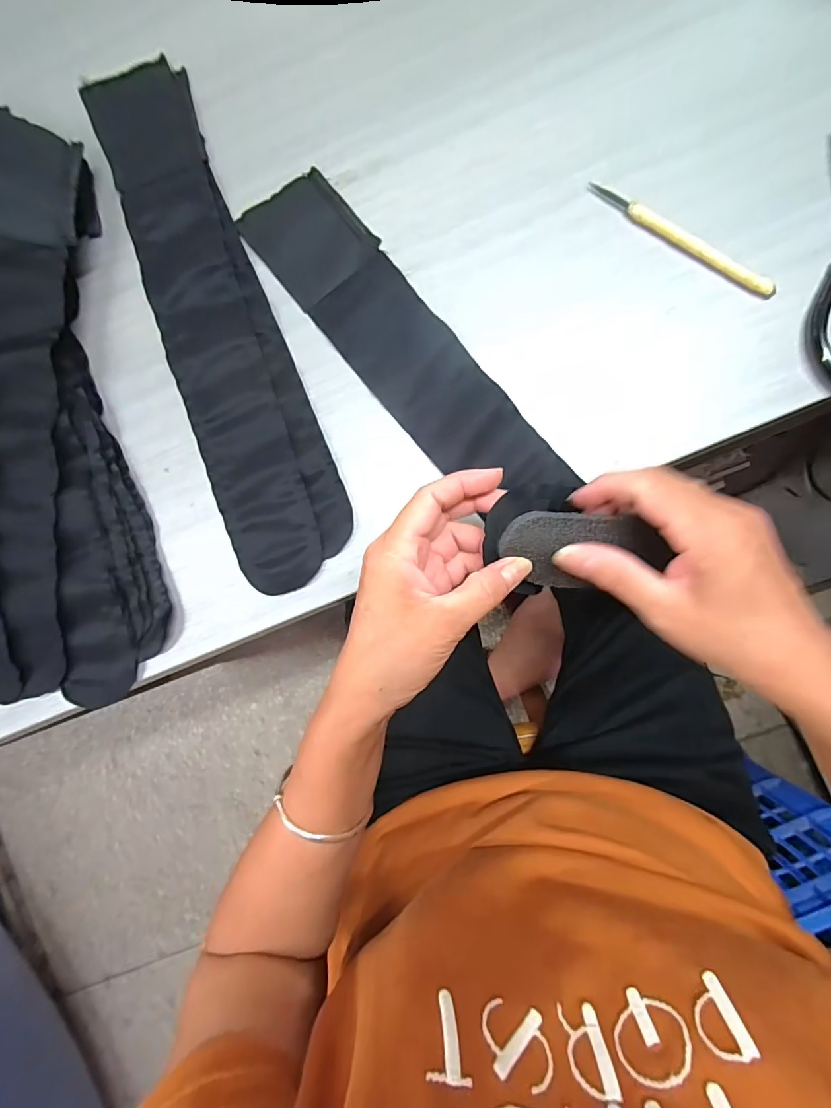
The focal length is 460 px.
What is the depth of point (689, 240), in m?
0.319
